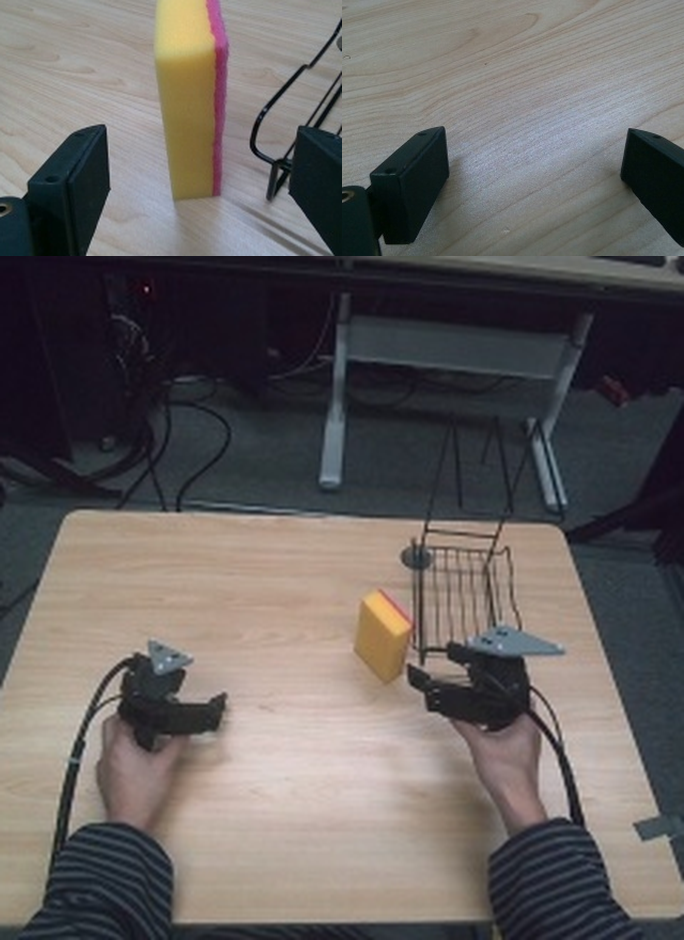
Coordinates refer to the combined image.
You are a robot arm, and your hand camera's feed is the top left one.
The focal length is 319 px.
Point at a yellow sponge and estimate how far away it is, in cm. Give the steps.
Position in the image: (187, 85)
Opposite edges: (158, 90), (225, 85)
Size in the image = √((225 - 158)² + (90 - 85)²) = 67 px
Physical size ≈ 2.9 cm
Depth = focal length × physical size / size in the image = 319 × 2.9 / 67 = 13.8 cm
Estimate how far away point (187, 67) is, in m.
0.13
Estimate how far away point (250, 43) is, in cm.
31.3
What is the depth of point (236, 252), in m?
0.18
